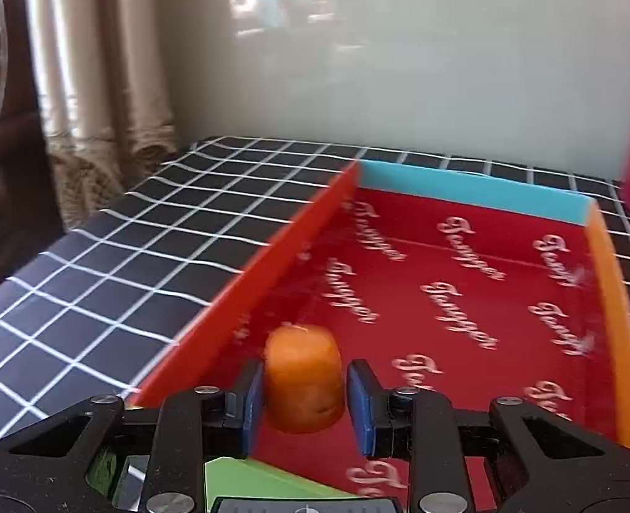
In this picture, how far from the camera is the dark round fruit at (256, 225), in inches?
No dark round fruit in view, so I can't say.
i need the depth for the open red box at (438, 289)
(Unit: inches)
10.9 in
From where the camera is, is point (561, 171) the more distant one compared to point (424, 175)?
yes
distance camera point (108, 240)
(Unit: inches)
13.8 in
